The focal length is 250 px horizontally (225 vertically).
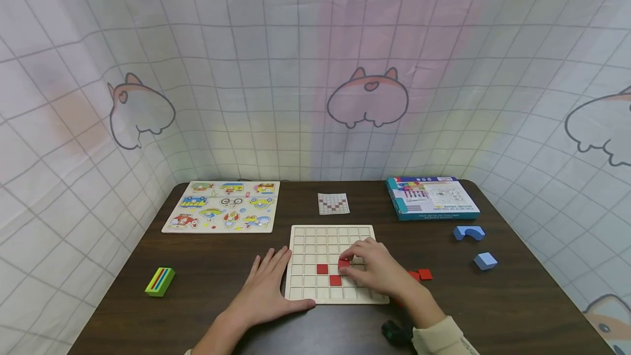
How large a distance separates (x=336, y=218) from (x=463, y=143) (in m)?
0.47

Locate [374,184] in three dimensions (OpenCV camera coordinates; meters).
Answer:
(0.202, 0.026, 0.858)

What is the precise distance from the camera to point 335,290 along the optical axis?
1.777ft

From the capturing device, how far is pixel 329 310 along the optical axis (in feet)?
1.69

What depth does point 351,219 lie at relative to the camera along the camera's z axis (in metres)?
0.71

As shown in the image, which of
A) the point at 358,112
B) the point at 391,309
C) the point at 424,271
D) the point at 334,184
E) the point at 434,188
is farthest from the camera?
the point at 334,184

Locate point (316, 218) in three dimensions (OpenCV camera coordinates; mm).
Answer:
(1, 131, 708)

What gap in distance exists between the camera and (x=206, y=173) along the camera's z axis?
2.765 feet

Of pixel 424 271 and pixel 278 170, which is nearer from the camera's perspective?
pixel 424 271

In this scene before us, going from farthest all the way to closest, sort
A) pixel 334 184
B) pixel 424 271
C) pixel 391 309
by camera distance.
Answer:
pixel 334 184
pixel 424 271
pixel 391 309

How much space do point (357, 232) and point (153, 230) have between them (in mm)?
559

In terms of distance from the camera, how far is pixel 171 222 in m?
0.69

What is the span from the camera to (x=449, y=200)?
72.4 centimetres

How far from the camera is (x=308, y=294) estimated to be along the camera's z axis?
0.53 meters

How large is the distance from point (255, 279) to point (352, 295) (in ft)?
0.70

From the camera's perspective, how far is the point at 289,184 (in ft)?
2.72

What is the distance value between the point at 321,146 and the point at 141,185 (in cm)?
49.7

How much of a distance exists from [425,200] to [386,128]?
26.1cm

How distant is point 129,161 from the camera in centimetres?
57.9

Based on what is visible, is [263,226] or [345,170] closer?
[263,226]

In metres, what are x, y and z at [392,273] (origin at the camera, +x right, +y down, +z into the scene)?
(0.145, 0.203, 0.470)

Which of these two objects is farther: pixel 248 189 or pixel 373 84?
pixel 248 189

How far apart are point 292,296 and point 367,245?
20.4cm
